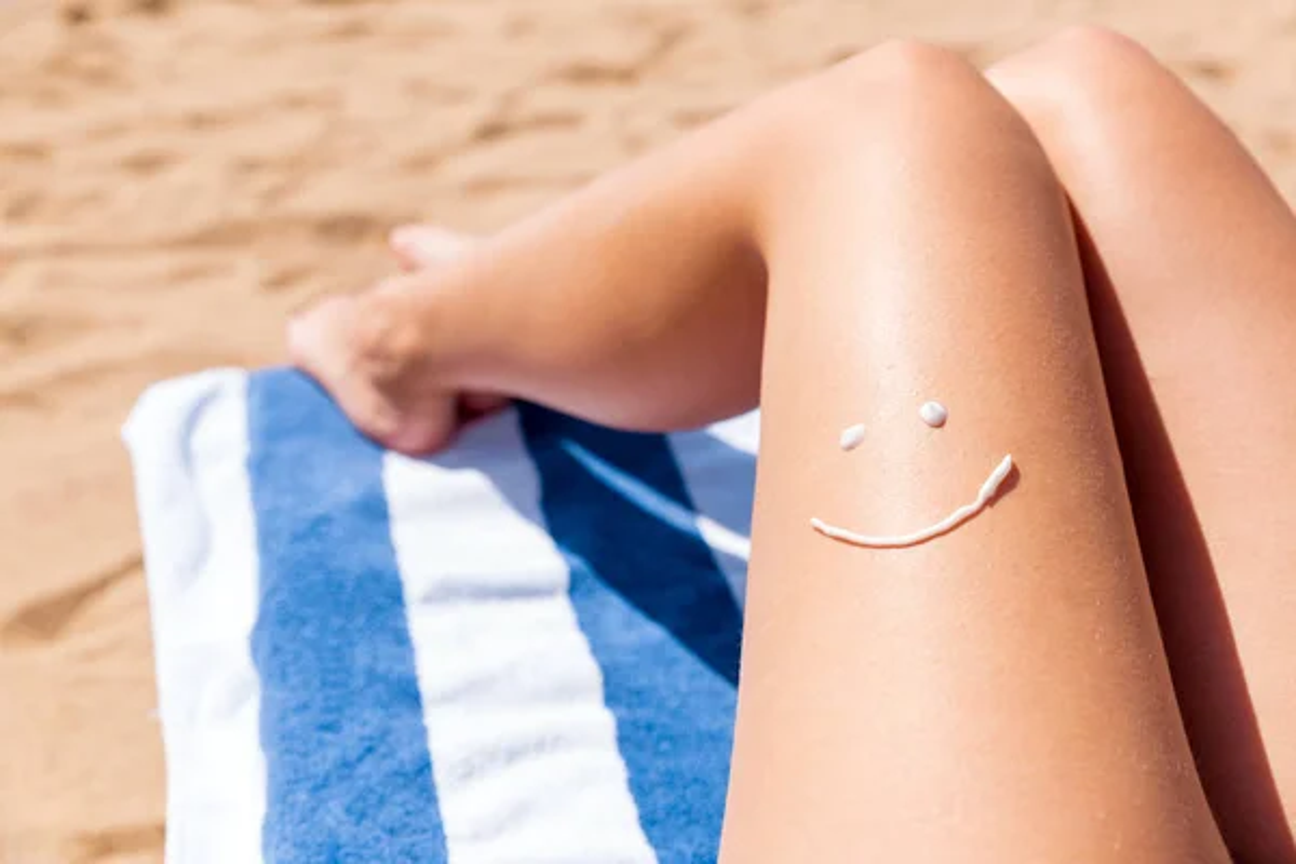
Range to point (x=886, y=653)? Reply in plain English.
=> Point (x=886, y=653) is at a depth of 81.4 centimeters.
How far back from the lens is the white sunscreen cream at (x=927, y=530)? Reply in plain English.
=> The range from the camera to the white sunscreen cream at (x=927, y=530) is 83.3 centimeters.
Distance from point (x=910, y=221) to the white sunscreen cream at (x=927, y=530)? Reply in plain English.
=> The real-world distance between the white sunscreen cream at (x=927, y=530) and point (x=910, y=221) is approximately 14.4 centimeters.
What's the length of the vector from point (x=11, y=677) to point (x=886, y=653)? Reply in plain English.
=> Measured in 3D, the distance from point (x=11, y=677) to point (x=886, y=653) is 60.2 centimeters.
Tell me the distance from the viewpoint to point (x=1128, y=344). Reply in plain English.
=> Measured from the camera, point (x=1128, y=344) is 97.3 centimeters away.
Give me the depth of point (x=910, y=221). Reply in plain English.
=> The depth of point (x=910, y=221) is 90.8 centimeters.
